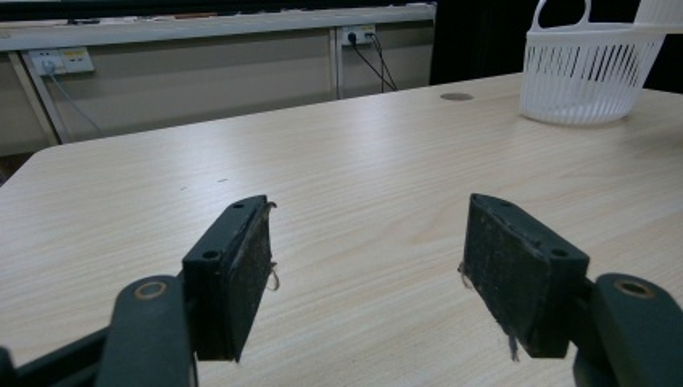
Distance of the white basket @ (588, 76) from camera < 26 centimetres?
no
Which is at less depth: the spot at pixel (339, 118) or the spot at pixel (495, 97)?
The spot at pixel (339, 118), by the look of it.
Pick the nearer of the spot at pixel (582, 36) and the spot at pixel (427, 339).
The spot at pixel (427, 339) is closer to the camera.
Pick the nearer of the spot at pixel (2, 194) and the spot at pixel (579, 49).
The spot at pixel (2, 194) is closer to the camera.
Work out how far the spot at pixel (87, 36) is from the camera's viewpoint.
Close to 121 centimetres.
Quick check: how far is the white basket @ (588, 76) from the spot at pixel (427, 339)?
I get 35 centimetres.
